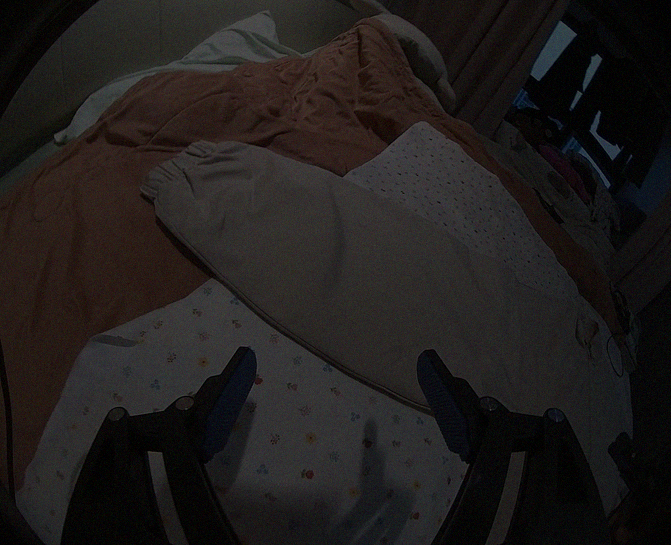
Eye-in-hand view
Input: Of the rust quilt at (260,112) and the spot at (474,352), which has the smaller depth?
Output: the spot at (474,352)
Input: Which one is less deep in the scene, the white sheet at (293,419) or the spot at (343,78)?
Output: the white sheet at (293,419)
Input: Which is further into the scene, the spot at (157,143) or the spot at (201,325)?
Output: the spot at (157,143)
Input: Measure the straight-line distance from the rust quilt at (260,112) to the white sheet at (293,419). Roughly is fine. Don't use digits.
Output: thirty-eight centimetres
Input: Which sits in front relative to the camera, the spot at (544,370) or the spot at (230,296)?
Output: the spot at (230,296)
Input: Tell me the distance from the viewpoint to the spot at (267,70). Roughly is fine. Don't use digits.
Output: forty centimetres
